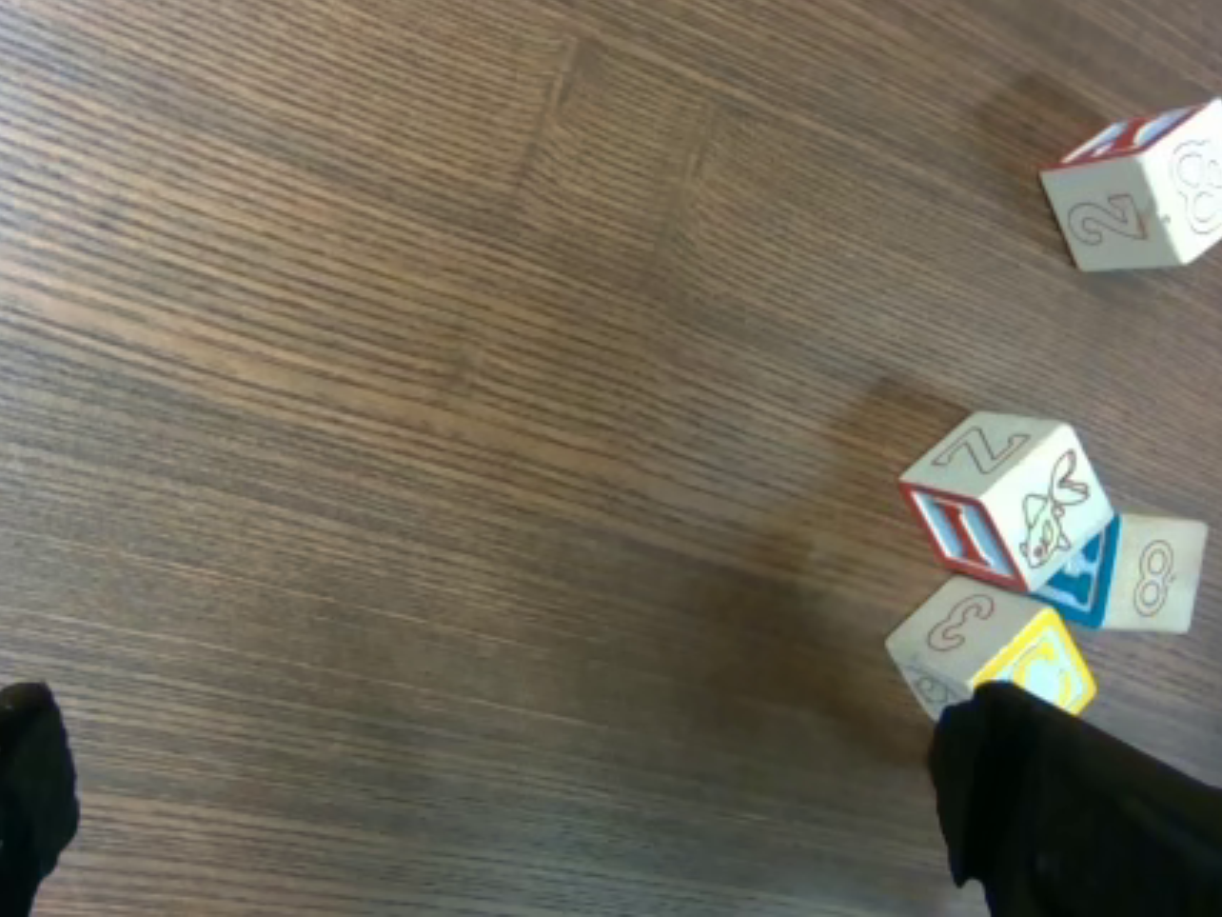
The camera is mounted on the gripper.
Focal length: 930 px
For the block near (1003,487), is its width over 7 cm? Yes or no? no
i need the depth for the block near (1003,487)
Give it in cm. No need to be exact. around 21 cm
